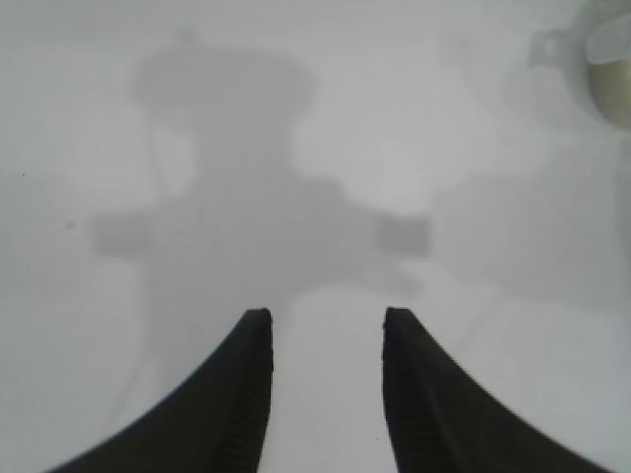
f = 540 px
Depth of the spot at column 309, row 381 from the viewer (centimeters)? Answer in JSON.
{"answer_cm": 29.7}
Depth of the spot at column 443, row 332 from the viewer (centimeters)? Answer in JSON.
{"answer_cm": 29.1}
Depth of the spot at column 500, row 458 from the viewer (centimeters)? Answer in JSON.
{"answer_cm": 6.8}
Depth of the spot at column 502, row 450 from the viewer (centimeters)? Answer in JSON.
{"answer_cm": 6.9}
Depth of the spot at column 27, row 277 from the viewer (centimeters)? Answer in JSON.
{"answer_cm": 28.9}
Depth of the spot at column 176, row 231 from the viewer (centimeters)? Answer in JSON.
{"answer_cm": 28.4}
